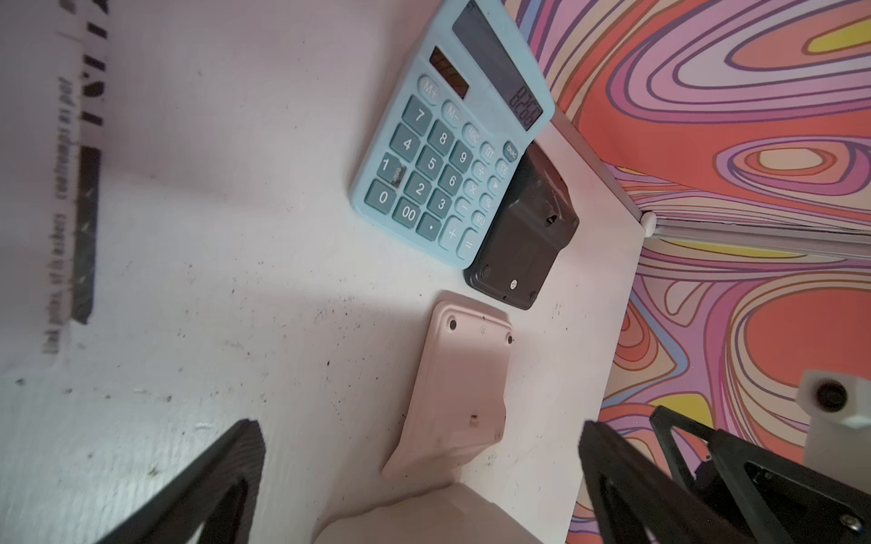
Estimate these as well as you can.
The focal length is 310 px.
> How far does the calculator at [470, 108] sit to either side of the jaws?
0.022 meters right
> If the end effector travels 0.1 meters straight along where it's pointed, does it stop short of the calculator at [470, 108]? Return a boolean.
true
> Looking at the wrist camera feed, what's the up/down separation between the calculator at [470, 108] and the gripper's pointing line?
0.085 meters up
